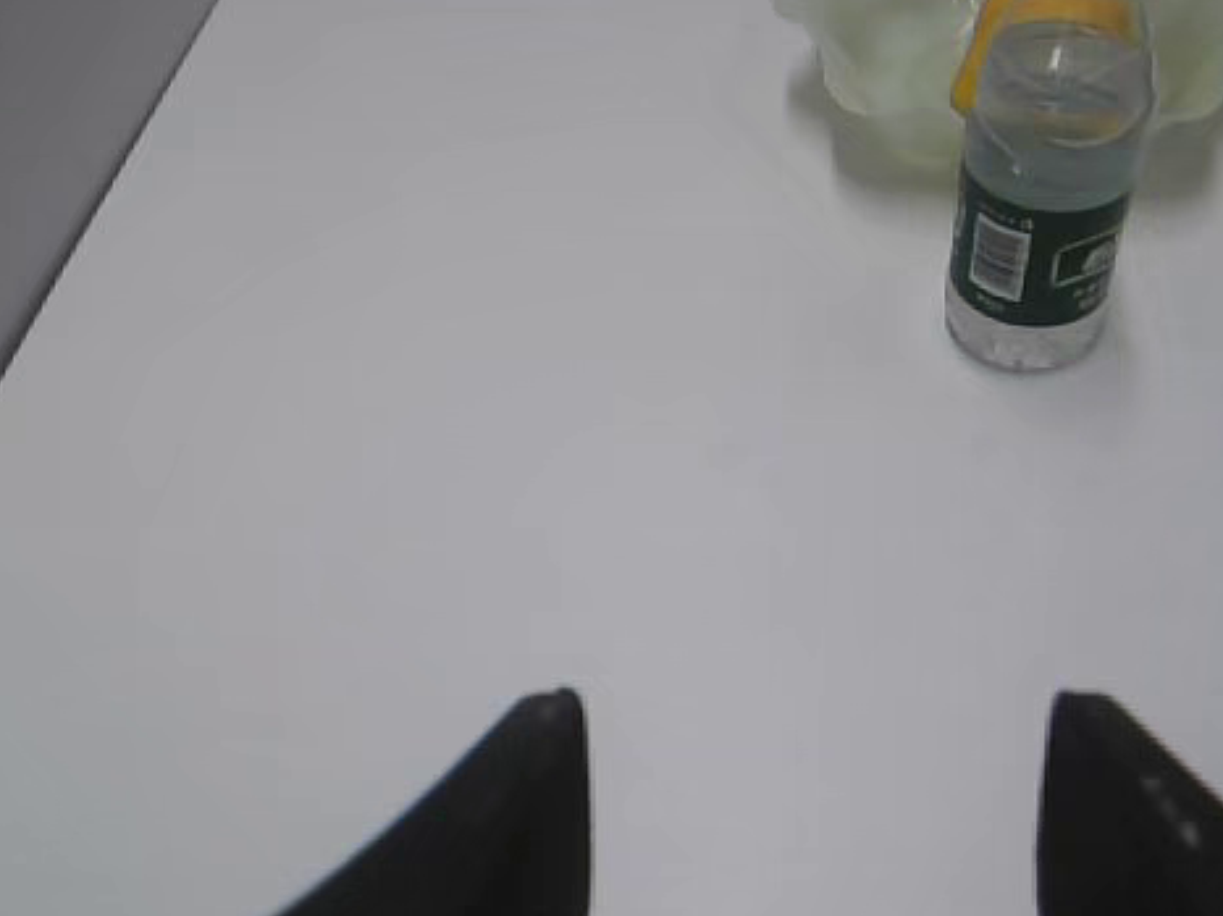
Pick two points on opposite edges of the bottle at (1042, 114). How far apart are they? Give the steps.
True size: about 5.4 cm
Edge pixels: (973, 110), (1146, 120)
Size in pixels = sqrt((1146 - 973)^2 + (120 - 110)^2) = 173 px
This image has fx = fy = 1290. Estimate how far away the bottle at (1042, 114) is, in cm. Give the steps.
Distance from the camera = focal length * true size / size in pixels = 1290 * 5.4 / 173 = 40.3 cm
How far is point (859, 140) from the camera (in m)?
0.566
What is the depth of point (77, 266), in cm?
51.9
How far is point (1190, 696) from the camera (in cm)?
38.5
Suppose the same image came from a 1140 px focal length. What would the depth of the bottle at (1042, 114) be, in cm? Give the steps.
Distance from the camera = focal length * true size / size in pixels = 1140 * 5.4 / 173 = 35.6 cm
